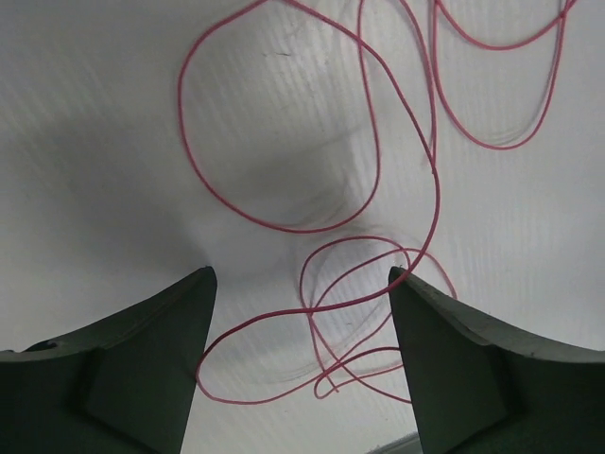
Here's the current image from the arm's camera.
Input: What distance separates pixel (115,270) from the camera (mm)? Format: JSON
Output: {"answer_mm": 141}
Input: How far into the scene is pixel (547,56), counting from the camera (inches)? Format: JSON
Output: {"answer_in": 5.1}
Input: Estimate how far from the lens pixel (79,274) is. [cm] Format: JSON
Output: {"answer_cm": 13.9}
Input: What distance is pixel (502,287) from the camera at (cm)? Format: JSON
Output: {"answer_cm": 17.9}
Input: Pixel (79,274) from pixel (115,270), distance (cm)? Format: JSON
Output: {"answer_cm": 1.3}
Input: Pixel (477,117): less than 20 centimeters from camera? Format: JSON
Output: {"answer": true}
